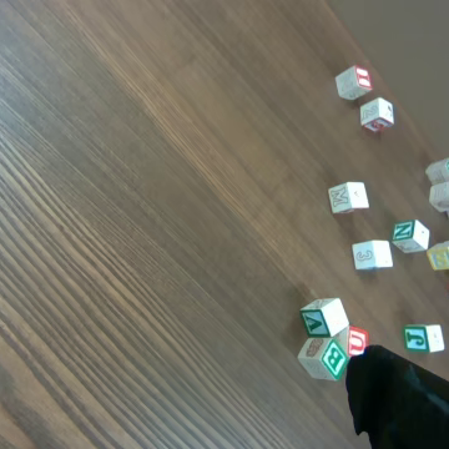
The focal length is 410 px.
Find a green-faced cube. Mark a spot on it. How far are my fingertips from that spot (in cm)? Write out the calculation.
Where the fingertips would meet: pixel (162, 368), depth ≈ 9.5 cm
Green-faced cube: pixel (323, 359), depth ≈ 37.9 cm
Forward = object depth - fingertip depth = 37.9 - 9.5 = 28.4 cm
Right of the fingertips ≈ 14.9 cm
Down from the fingertips ≈ 9.2 cm
Straight-line distance = √(forward² + right² + down²) = √(28.4² + 14.9² + 9.2²) = 33.4 cm
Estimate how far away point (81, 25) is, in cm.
36.5
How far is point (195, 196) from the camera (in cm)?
38.3
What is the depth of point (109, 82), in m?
0.37
